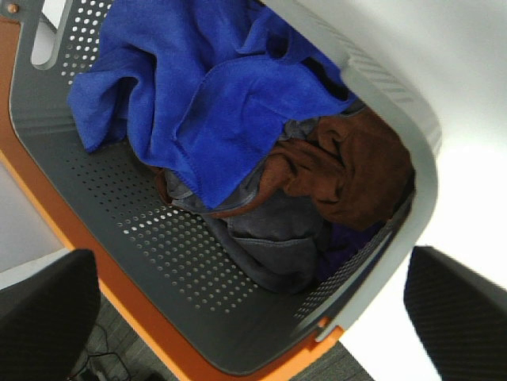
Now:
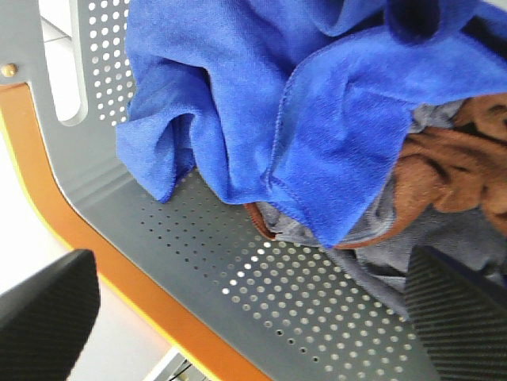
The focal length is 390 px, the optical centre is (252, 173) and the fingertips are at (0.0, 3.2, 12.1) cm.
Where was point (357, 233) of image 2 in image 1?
[231, 204]
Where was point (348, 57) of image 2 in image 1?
[250, 75]
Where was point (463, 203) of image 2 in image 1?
[301, 190]
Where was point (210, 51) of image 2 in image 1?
[161, 44]
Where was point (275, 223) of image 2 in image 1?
[174, 189]
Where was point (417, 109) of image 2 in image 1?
[287, 124]
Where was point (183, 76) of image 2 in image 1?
[137, 57]
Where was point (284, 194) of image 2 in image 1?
[187, 166]
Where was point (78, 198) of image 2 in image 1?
[21, 126]
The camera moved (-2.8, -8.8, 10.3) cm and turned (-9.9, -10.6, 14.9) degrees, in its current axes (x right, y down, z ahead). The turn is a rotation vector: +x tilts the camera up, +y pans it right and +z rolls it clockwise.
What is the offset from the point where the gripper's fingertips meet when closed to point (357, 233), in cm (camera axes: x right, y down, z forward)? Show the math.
In image 1: (231, 204)
Lens distortion: small
With the camera's turn undone = (231, 204) rotated by (9.9, 10.6, -14.9) degrees = (303, 132)
Shift in y = 132 - 233 = -101 px
Pixels from centre = 132 - 173 = -41 px
Depth = (focal length * move down - pixels from centre * move ahead) / shift = (390 * (-8.8) - (-41) * 10.3) / (-101) = (-3432 - (-422.3)) / (-101) = -3009.7 / (-101) = 29.8 cm
Right of the camera = (x - centre x) * depth / focal length = (357 - 252) * 29.8 / 390 = 8.0 cm
Down from the camera = (y - centre y) * depth / focal length = (233 - 173) * 29.8 / 390 = 4.6 cm
From the fingertips = (right, down, depth) - fingertips = (8.0, 4.6, 29.8) - (0.0, 3.2, 12.1) = (8.0, 1.4, 17.7) cm
If I closed now, would that point be between the fingertips? no
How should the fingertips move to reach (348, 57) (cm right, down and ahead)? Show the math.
In image 1: (250, 75)
Lens distortion: small
With the camera's turn undone = (250, 75) rotated by (9.9, 10.6, -14.9) degrees = (288, -7)
Shift in y = -7 - 57 = -64 px
Pixels from centre = -7 - 173 = -180 px
Depth = (focal length * move down - pixels from centre * move ahead) / shift = (390 * (-8.8) - (-180) * 10.3) / (-64) = (-3432 - (-1854)) / (-64) = -1578 / (-64) = 24.7 cm
Right of the camera = (x - centre x) * depth / focal length = (348 - 252) * 24.7 / 390 = 6.1 cm
Down from the camera = (y - centre y) * depth / focal length = (57 - 173) * 24.7 / 390 = -7.3 cm
From the fingertips = (right, down, depth) - fingertips = (6.1, -7.3, 24.7) - (0.0, 3.2, 12.1) = (6.1, -10.5, 12.6) cm
If I closed now, would that point be between the fingertips? no
